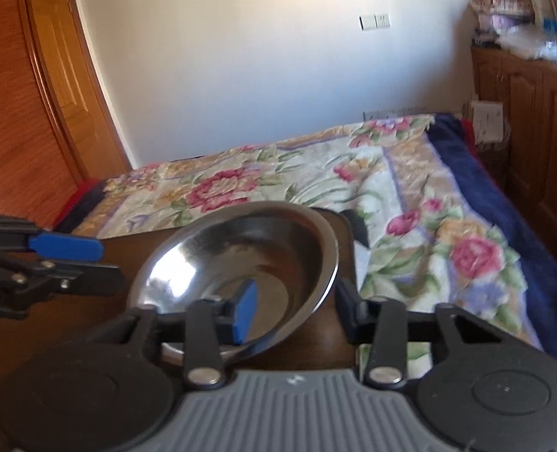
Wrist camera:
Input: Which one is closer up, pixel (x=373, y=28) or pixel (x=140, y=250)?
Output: Pixel (x=140, y=250)
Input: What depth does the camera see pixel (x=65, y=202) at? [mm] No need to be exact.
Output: 1093 mm
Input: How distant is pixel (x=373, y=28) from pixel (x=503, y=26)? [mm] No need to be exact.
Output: 767 mm
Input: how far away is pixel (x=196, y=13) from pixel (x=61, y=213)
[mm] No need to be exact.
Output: 1414 mm
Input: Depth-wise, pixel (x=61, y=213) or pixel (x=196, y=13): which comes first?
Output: Pixel (x=61, y=213)
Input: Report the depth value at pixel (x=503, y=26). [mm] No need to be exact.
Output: 1003 mm
